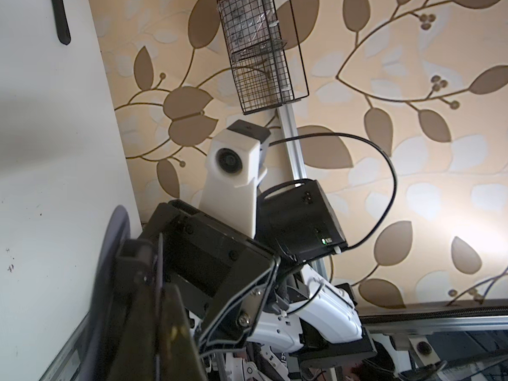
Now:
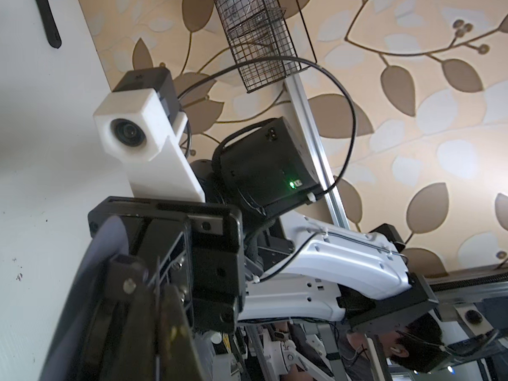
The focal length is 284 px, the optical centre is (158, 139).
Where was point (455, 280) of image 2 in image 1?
[411, 313]
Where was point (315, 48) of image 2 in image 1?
[309, 81]
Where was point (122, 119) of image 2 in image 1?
moved
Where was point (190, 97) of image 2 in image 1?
[186, 110]
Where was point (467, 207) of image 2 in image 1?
[427, 246]
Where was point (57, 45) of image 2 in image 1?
[67, 42]
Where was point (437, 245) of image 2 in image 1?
[398, 278]
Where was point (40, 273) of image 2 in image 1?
[30, 266]
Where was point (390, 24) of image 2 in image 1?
[377, 69]
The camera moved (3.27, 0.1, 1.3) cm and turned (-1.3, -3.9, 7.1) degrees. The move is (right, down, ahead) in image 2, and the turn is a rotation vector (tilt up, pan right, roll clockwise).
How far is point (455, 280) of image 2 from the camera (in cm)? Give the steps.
Match in image 1: (411, 313)
Lens distortion: small, but non-square pixels can throw off triangulation
Depth by eye ≈ 60.6 cm
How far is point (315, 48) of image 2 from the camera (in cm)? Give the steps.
Match in image 1: (309, 81)
Lens distortion: small, but non-square pixels can throw off triangulation
Depth by eye ≈ 63.5 cm
